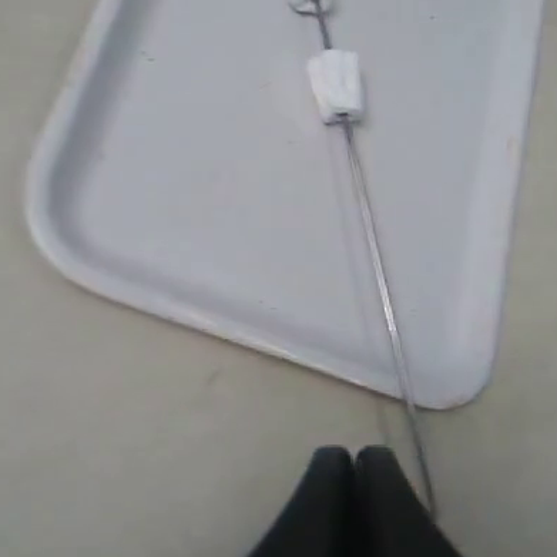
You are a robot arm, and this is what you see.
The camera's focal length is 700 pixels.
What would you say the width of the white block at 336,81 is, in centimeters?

Approximately 2.1 cm.

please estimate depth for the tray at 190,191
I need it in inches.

Approximately 10.0 in.

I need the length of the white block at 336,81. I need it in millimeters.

Approximately 30 mm.

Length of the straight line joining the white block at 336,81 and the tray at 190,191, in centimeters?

Approximately 8.6 cm.

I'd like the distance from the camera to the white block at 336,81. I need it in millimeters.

Approximately 296 mm.

